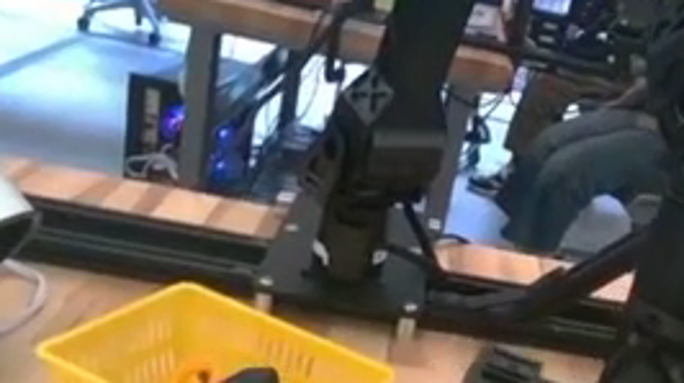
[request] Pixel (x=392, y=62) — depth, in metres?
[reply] 0.565
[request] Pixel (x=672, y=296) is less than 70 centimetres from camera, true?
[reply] Yes
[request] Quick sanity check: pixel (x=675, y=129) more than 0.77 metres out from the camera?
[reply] No
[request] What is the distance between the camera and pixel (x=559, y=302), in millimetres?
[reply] 630
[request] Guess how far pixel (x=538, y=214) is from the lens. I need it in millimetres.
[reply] 2321
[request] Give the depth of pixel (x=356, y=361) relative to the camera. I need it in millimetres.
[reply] 479
